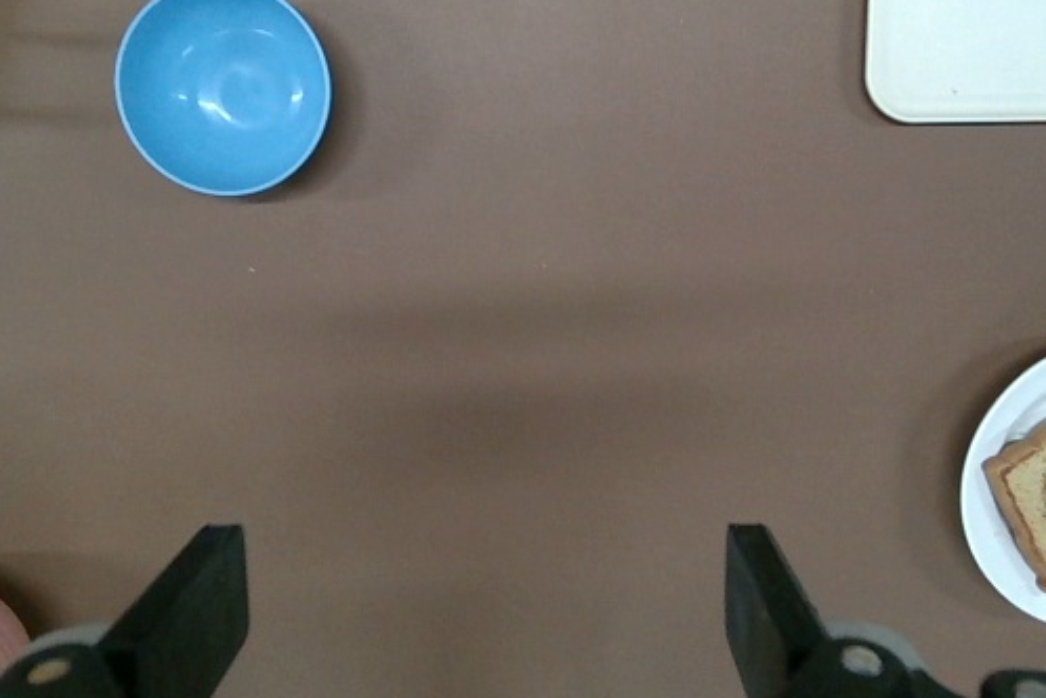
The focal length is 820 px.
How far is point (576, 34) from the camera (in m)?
0.552
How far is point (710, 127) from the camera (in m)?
0.561
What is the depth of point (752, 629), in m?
0.128
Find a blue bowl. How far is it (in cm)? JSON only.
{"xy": [223, 89], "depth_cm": 54.1}
